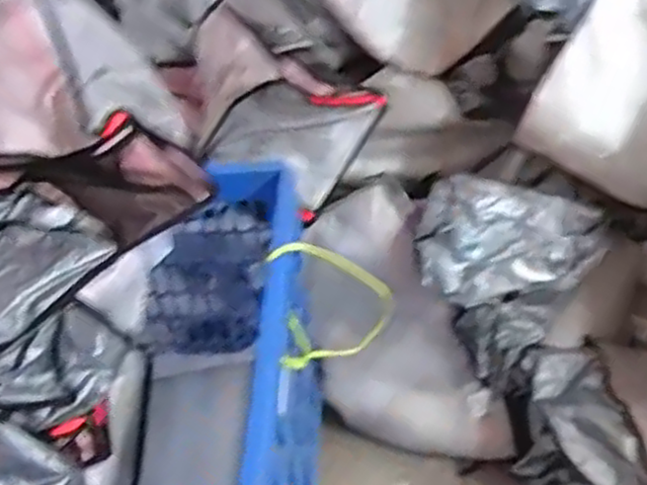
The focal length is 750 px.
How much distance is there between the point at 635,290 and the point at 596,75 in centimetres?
42.1

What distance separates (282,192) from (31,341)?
43.8 cm

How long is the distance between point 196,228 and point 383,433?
0.529 meters

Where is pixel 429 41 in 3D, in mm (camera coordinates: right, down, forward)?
(221, -414, 1530)

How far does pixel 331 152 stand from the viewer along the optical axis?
1369 millimetres

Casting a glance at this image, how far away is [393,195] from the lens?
4.189 ft

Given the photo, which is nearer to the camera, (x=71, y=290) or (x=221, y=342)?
(x=71, y=290)

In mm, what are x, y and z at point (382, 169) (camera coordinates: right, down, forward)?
(115, -138, 1409)

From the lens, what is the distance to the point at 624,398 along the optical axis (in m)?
1.180

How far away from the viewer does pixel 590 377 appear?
120.9cm

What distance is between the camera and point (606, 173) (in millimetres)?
1206

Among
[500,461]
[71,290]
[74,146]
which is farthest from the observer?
[500,461]

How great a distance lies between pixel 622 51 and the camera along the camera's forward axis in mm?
1134

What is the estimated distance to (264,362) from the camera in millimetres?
904

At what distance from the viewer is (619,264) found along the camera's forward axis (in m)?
1.313

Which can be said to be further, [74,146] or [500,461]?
[500,461]

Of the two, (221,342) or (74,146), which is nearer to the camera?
(74,146)

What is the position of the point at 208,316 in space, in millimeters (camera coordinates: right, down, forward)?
(-206, 135, 1379)

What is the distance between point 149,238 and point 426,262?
468 millimetres

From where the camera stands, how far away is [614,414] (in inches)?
45.52

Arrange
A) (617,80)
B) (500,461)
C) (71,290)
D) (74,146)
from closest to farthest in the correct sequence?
(71,290)
(74,146)
(617,80)
(500,461)

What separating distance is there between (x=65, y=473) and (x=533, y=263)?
75.2 centimetres

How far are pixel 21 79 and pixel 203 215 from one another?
33.4 cm
